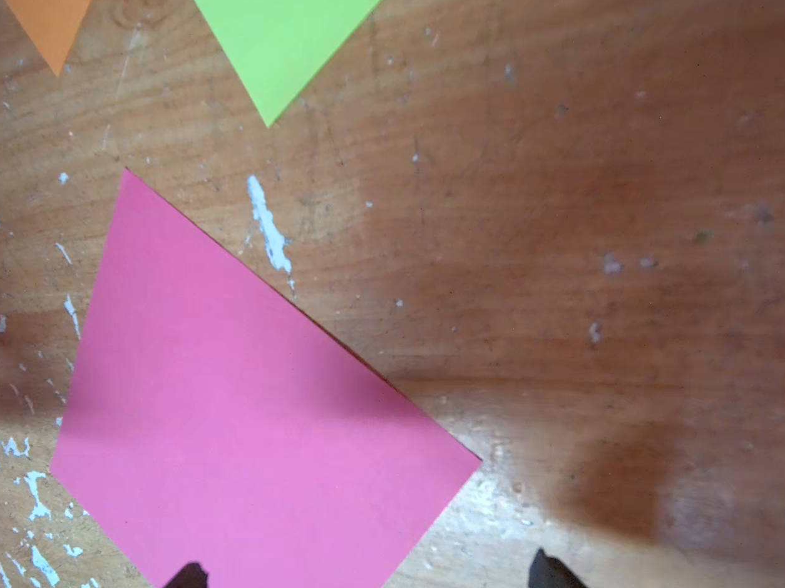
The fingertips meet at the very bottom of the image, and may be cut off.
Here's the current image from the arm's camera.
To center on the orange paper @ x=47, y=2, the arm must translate left.
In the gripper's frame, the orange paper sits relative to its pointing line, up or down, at 12.1 centimetres up.
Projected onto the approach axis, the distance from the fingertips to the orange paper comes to 11.1 centimetres.
